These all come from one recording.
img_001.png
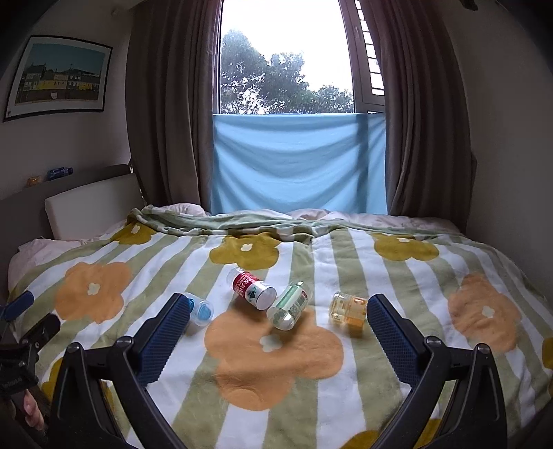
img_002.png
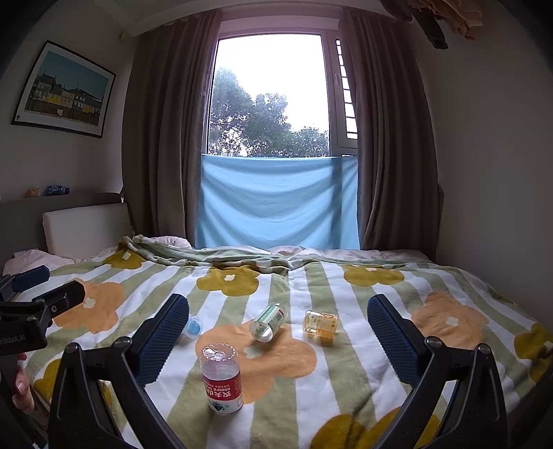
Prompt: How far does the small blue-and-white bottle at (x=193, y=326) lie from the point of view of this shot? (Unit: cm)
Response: approximately 45.5 cm

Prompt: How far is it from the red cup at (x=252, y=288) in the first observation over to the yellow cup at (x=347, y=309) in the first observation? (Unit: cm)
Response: approximately 21.1 cm

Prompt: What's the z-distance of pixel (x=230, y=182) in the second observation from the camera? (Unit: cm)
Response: approximately 132.1 cm

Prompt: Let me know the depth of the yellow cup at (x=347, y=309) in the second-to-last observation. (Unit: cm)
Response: approximately 38.9 cm

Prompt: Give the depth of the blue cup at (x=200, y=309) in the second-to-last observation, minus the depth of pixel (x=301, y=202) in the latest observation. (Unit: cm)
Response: -93.4 cm

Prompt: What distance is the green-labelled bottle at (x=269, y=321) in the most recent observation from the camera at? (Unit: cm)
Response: approximately 46.3 cm

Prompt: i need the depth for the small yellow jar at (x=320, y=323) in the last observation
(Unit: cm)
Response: approximately 46.5 cm

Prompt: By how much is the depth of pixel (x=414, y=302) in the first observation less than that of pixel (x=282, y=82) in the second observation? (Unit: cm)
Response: 78.3 cm

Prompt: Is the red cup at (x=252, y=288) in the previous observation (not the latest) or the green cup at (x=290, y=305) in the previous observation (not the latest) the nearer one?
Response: the green cup

